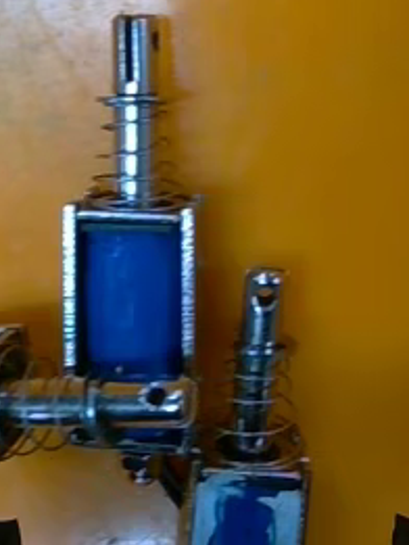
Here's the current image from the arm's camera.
range to the spot at pixel <23, 276>: 11.3 centimetres
depth reading for the spot at pixel <362, 168>: 10.8 centimetres
the spot at pixel <370, 278> depth (from camera): 11.4 centimetres
depth to the spot at pixel <134, 243>: 9.7 centimetres
the spot at pixel <149, 270> depth estimate: 9.8 centimetres
3D dist the spot at pixel <370, 278> to the spot at pixel <149, 270>: 3.3 centimetres
the spot at pixel <243, 310> observed depth: 11.1 centimetres
